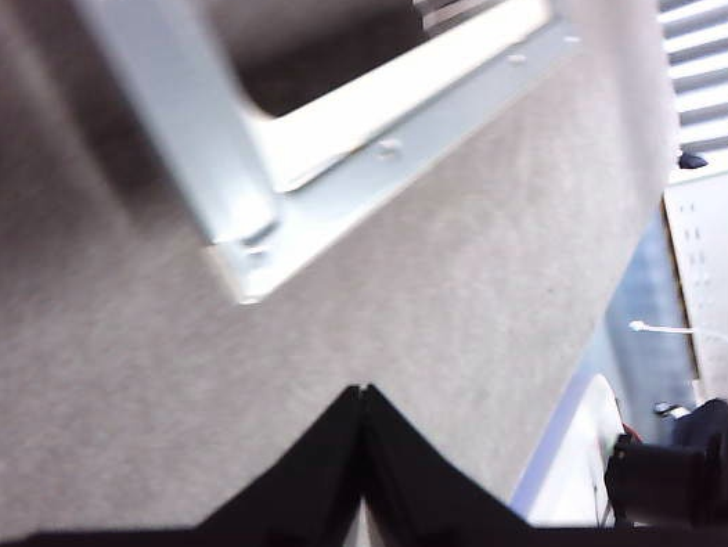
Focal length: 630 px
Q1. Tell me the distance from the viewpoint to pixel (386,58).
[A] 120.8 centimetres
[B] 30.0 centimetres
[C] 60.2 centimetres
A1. [B] 30.0 centimetres

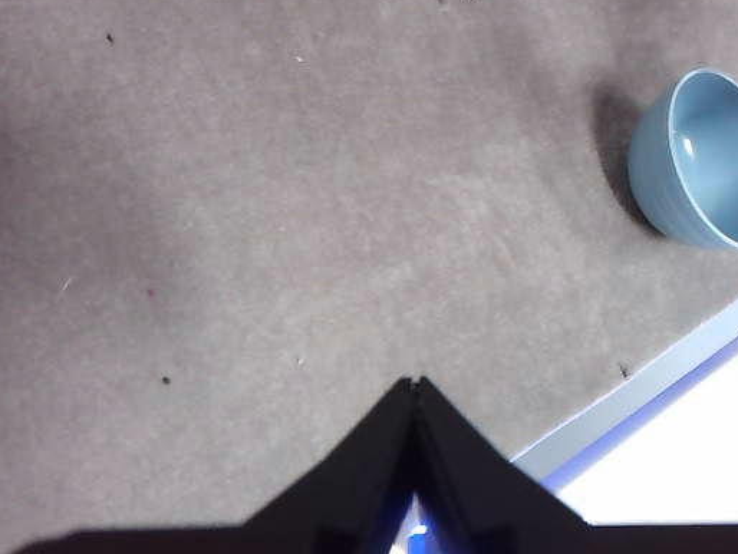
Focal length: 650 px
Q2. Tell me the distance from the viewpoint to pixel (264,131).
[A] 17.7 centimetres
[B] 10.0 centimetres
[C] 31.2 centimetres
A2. [C] 31.2 centimetres

